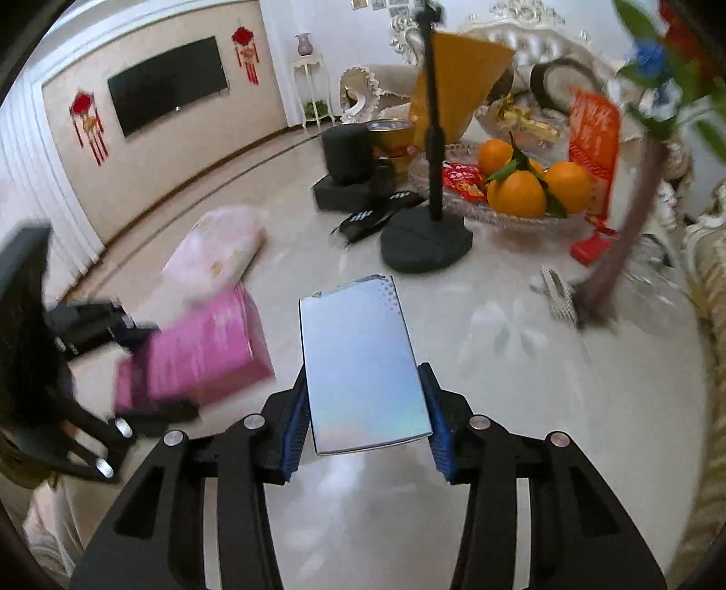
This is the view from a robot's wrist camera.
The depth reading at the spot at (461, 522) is 0.12 meters.
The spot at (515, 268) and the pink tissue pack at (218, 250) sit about 0.31 meters from each other.
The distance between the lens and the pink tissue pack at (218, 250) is 0.28 meters.
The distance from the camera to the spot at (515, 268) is 0.24 meters.
